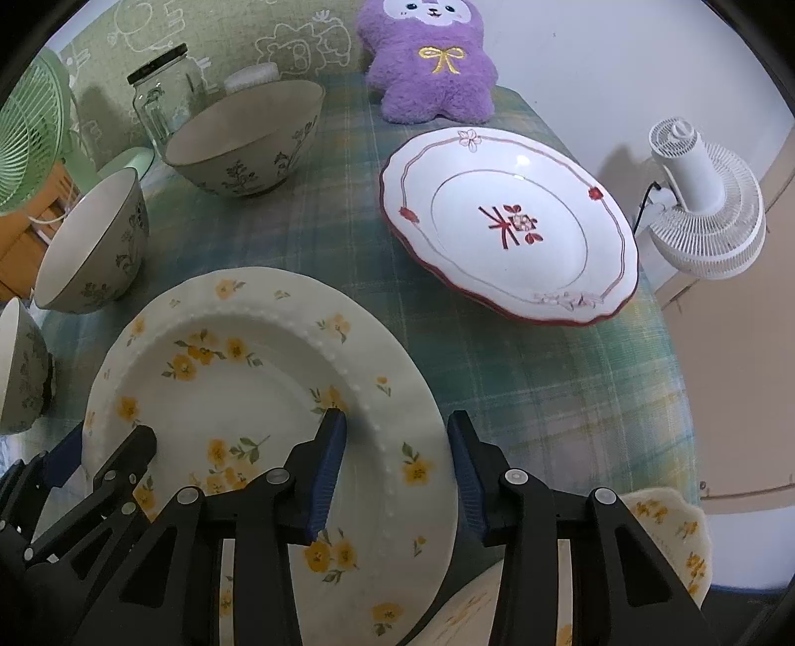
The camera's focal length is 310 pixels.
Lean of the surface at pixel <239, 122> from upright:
38 deg
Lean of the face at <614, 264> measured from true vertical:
50 deg
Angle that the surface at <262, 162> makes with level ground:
72 deg
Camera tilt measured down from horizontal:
65 deg
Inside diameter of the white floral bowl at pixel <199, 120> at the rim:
111 millimetres
